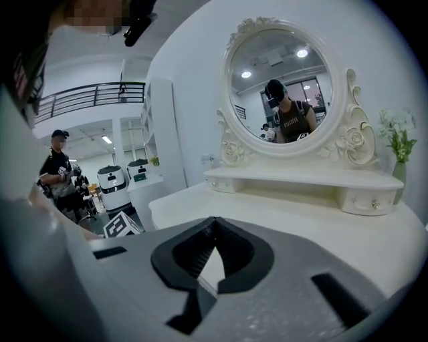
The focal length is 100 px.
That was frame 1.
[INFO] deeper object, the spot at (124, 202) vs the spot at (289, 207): the spot at (124, 202)
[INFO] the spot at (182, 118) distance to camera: 91cm
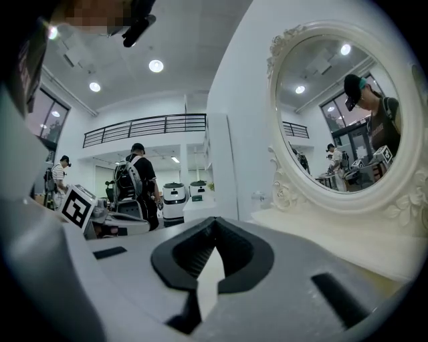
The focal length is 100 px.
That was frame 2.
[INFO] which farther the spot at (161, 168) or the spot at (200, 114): the spot at (161, 168)
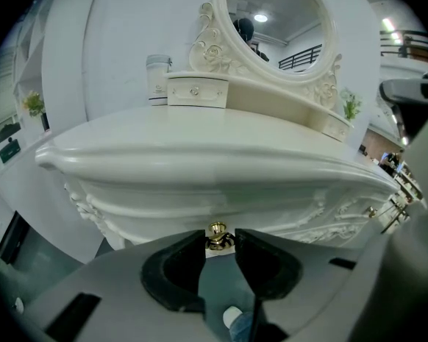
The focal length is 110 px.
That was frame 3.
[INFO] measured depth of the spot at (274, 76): 31cm
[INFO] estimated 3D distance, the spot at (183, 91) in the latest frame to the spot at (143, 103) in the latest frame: 27cm
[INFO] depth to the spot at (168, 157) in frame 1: 99cm
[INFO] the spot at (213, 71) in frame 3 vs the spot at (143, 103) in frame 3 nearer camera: the spot at (213, 71) in frame 3
